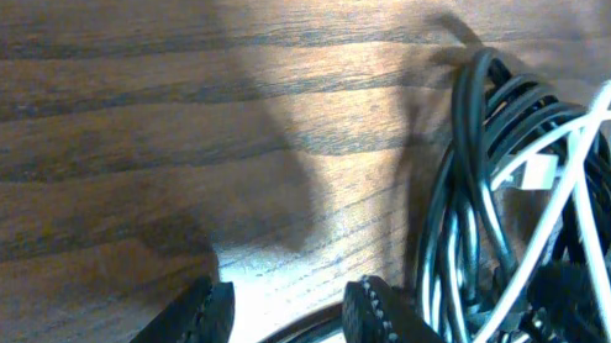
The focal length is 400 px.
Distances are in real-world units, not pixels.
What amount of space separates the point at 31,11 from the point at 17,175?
0.03 metres

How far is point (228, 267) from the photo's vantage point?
0.10m

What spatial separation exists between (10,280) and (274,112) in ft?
0.21

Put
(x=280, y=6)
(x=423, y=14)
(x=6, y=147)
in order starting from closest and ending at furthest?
(x=6, y=147)
(x=280, y=6)
(x=423, y=14)

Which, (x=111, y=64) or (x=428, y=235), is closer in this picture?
(x=111, y=64)

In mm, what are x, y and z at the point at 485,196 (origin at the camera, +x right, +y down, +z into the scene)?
(53, 7, 120)

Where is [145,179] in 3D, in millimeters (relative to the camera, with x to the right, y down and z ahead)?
(-34, 2, 83)

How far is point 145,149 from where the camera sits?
0.268 feet

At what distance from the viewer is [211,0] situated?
0.08 meters

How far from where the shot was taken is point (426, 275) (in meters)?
0.13

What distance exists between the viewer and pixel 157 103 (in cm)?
8.1

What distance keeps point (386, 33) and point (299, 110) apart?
0.03m

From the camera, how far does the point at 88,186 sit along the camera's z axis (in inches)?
3.05

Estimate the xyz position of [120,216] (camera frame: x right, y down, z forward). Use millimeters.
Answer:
(-39, 9, 82)

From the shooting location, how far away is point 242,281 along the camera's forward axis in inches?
4.02

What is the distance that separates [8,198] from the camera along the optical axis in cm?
7.1

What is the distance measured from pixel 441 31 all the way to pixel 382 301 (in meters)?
0.08

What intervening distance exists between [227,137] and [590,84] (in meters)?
0.16

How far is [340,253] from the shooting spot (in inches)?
4.64

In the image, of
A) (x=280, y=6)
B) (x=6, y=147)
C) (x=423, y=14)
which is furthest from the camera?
(x=423, y=14)

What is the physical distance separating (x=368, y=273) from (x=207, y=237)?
5.5cm

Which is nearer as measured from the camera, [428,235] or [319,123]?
[319,123]
